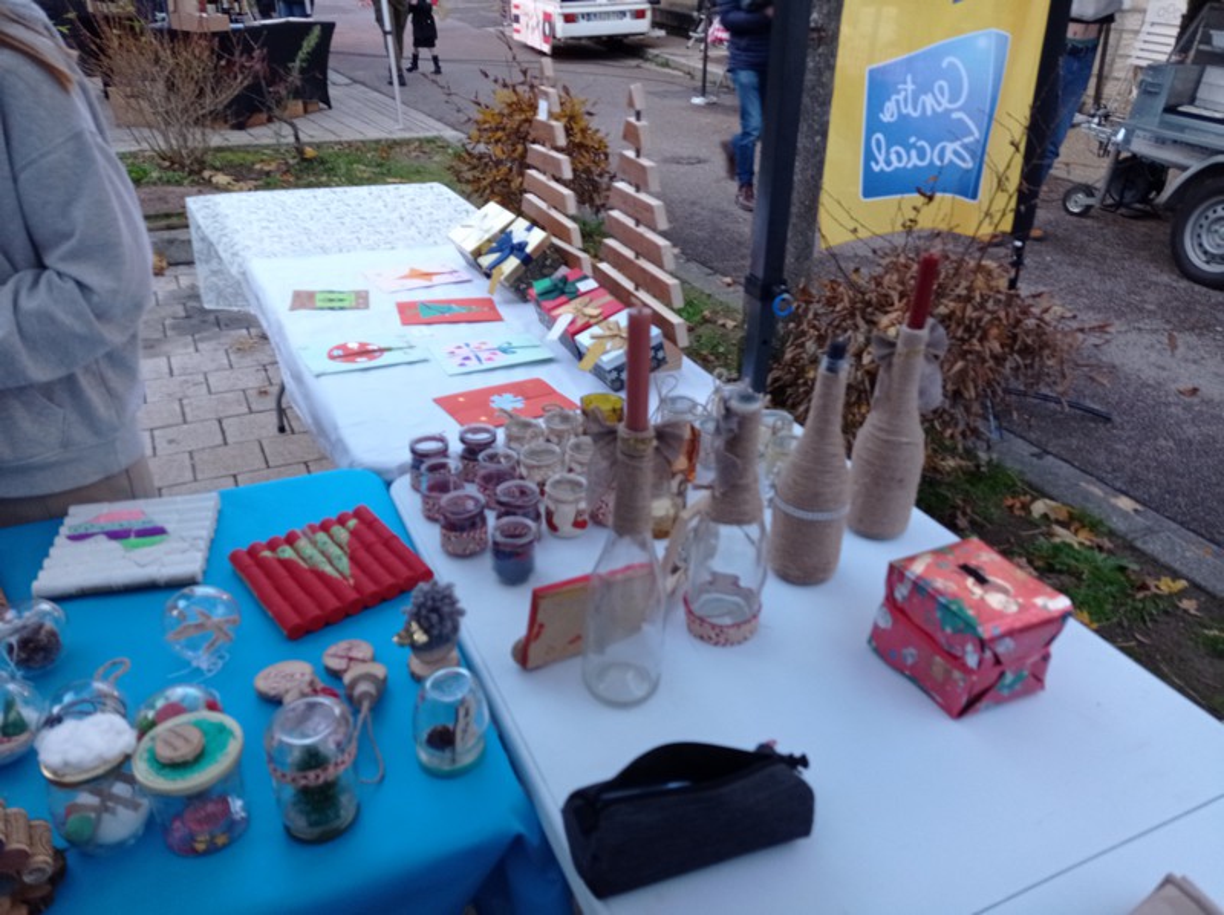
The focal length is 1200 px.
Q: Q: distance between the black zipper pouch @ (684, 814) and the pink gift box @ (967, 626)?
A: 0.340 m
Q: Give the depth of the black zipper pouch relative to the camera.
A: 0.997 m
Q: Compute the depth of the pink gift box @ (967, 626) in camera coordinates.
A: 1.141 m
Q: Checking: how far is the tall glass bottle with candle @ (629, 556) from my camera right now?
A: 1.179 m
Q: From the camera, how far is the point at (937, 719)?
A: 1.186 m
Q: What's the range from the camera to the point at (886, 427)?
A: 1.341 m
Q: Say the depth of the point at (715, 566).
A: 1.309 m
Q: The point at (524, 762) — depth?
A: 1.141 m
